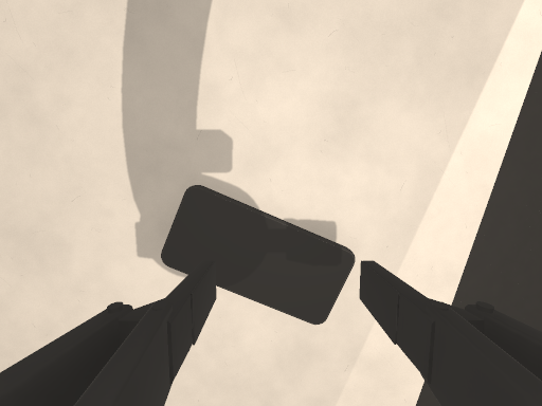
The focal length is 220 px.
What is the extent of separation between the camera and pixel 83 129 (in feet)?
0.527

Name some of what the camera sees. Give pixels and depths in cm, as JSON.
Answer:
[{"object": "phone", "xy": [257, 255], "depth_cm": 16.5}]

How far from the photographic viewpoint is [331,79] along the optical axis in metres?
0.159

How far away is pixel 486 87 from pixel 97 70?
286 millimetres

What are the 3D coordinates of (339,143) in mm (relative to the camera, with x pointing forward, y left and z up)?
(164, -52, 46)

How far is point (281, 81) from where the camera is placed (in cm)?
15.9

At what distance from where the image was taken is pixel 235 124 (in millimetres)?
162

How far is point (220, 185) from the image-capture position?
16.7cm

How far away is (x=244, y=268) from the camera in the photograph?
0.545 feet

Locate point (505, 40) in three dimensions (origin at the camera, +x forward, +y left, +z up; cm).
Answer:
(15.8, -17.1, 11.9)

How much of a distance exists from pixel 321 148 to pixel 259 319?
148mm

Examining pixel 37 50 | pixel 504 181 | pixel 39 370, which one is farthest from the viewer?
pixel 504 181

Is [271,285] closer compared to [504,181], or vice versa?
[271,285]

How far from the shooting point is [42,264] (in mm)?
172

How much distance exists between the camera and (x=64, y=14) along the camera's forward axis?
151 millimetres

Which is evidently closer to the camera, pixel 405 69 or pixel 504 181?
pixel 405 69

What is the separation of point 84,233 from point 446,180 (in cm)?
28.7

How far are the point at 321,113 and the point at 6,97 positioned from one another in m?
0.230
